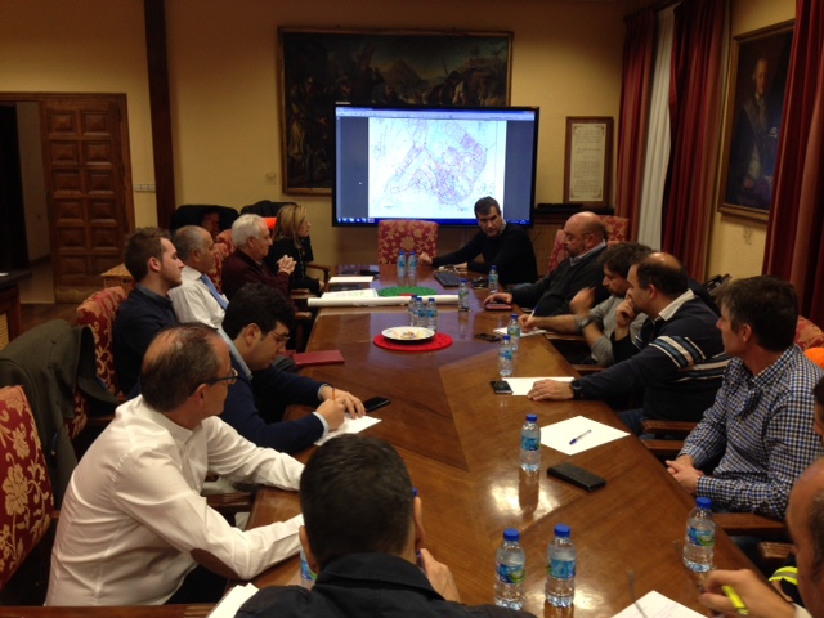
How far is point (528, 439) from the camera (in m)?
2.31
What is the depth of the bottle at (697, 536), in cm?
177.8
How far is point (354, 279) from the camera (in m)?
5.46
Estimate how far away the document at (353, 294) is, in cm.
489.3
